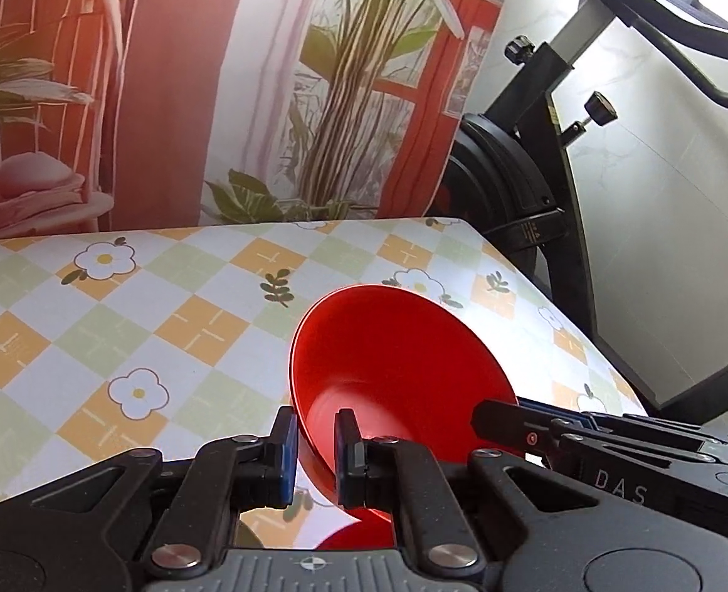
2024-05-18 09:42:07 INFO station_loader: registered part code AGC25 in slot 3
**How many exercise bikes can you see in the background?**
Just one

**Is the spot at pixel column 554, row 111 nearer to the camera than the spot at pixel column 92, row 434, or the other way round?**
The spot at pixel column 92, row 434 is closer to the camera.

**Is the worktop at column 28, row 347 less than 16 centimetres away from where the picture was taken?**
no

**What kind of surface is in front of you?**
A table with a checked, floral covering

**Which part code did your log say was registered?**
AGC25

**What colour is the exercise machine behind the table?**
The exercise machine is mostly black.

